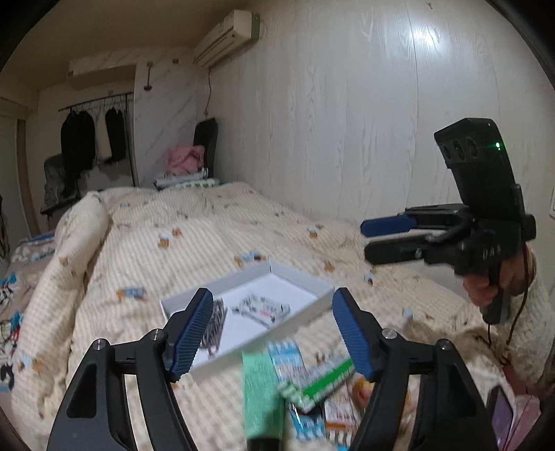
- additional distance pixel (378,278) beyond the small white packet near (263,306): 23 cm.
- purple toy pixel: No purple toy visible.
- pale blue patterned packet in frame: YES.
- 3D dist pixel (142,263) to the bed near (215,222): 24 cm.
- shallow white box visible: YES.
